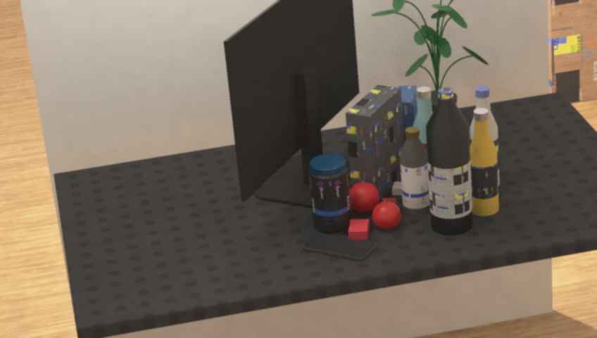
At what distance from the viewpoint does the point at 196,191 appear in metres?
3.618

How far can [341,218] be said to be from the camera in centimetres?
337.2

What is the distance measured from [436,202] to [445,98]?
0.228m

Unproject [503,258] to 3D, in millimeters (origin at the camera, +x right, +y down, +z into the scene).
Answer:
(416, 182, 3250)

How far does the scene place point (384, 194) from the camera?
3.523m

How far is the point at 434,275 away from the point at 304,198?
0.415 m

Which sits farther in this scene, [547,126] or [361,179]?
[547,126]

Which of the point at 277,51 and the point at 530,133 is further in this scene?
the point at 530,133

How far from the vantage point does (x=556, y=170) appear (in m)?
3.564

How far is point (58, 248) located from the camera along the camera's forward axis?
492.9cm

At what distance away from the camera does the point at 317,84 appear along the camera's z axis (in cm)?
358.5

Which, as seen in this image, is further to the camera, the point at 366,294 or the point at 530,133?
the point at 366,294

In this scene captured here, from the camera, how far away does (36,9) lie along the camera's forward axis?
3711 millimetres

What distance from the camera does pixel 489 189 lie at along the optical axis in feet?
11.070

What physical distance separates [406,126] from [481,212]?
0.963 ft

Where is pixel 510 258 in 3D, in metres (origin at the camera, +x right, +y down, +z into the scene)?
(0.432, 0.181, 3.253)

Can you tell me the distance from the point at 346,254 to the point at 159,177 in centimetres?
61.5
